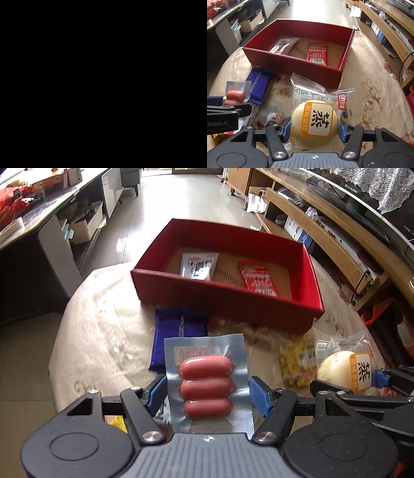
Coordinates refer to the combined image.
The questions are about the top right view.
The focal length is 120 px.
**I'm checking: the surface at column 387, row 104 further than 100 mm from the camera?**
yes

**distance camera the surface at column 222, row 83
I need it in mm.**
around 308 mm

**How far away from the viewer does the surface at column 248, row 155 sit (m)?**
around 0.049 m

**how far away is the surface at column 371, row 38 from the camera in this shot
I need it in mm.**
around 658 mm

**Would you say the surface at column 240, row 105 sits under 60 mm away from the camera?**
no

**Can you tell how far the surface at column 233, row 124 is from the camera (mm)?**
around 105 mm

